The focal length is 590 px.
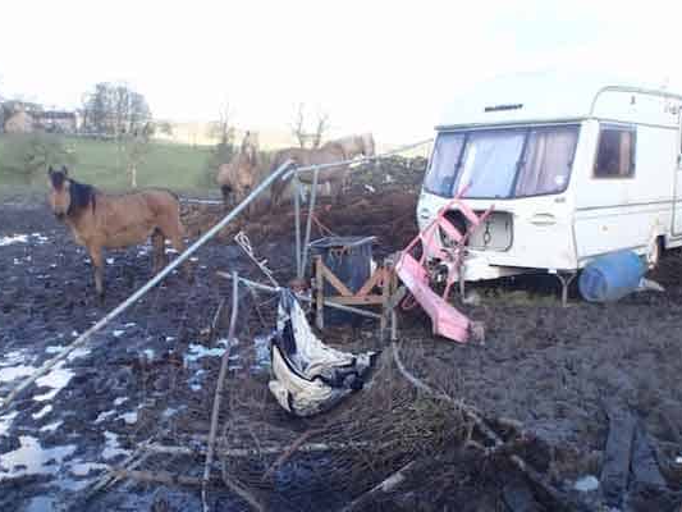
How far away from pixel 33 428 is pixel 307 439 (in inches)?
87.1

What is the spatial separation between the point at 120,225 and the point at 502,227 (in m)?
5.53

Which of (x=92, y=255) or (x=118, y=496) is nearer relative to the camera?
(x=118, y=496)

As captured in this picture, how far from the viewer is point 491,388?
5.09 metres

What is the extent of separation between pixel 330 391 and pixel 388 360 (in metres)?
0.56

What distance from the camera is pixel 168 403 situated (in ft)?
16.3

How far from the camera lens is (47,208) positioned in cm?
1919

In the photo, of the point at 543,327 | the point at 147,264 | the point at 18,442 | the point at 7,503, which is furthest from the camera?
the point at 147,264

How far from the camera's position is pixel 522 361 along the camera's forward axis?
576 cm

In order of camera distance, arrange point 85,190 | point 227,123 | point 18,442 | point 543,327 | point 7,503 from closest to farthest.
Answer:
point 7,503 → point 18,442 → point 543,327 → point 85,190 → point 227,123

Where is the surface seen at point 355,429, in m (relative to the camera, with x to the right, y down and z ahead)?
(0.10, 1.22, 4.18)

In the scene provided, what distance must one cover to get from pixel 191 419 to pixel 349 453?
1.35 m

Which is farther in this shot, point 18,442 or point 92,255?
point 92,255

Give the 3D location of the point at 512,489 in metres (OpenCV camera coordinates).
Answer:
(1.01, 1.38, 3.53)

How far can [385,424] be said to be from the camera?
411 centimetres

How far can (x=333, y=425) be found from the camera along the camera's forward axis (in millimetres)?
4293

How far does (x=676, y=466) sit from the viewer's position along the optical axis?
12.7 ft

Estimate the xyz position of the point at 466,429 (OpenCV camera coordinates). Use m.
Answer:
(0.86, 1.19, 4.09)

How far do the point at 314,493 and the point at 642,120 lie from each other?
7406 millimetres

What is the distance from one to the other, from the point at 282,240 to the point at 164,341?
255 inches

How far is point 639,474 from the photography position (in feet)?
12.3

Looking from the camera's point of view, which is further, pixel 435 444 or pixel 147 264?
pixel 147 264

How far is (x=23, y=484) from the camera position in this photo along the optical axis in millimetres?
3807
